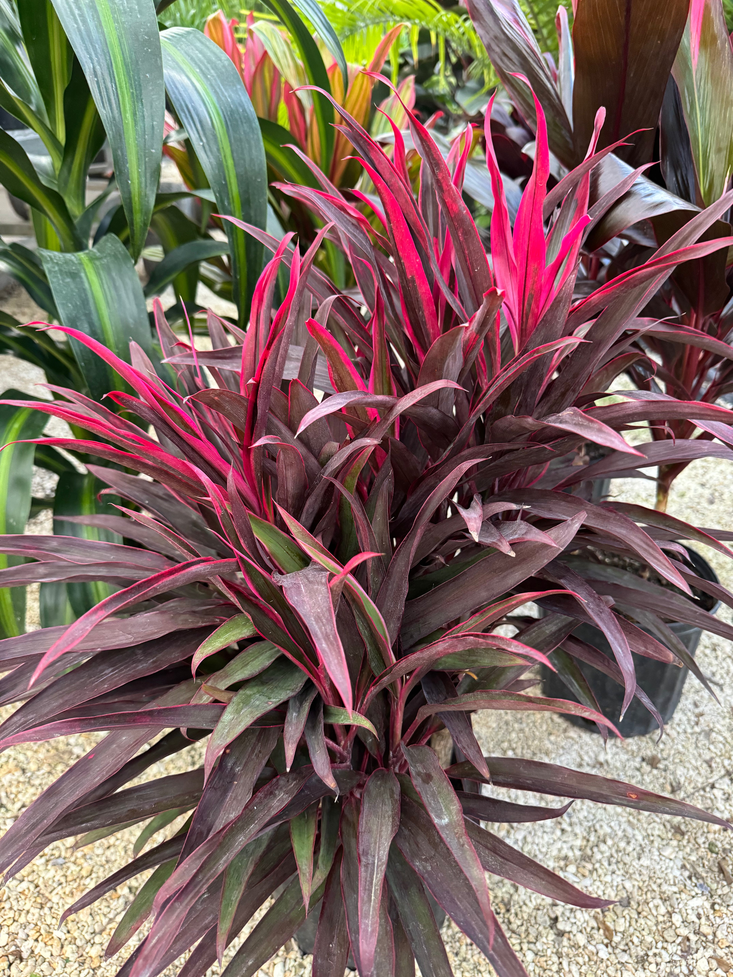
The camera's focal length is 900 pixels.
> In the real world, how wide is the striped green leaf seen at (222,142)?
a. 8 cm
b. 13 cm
a.
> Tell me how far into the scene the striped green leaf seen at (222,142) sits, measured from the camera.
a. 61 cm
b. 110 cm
b.
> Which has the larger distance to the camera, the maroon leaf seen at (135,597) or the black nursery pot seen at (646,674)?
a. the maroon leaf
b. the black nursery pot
b.
